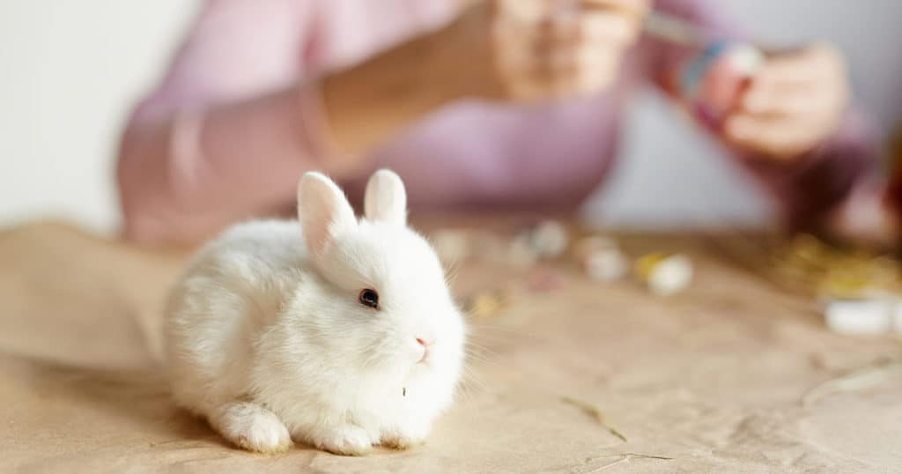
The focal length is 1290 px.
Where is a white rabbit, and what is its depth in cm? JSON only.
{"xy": [317, 327], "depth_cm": 63.0}
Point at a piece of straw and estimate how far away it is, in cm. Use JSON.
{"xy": [595, 414], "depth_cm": 71.2}
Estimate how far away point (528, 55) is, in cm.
92.2
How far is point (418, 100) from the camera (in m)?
0.965
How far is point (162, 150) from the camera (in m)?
1.054
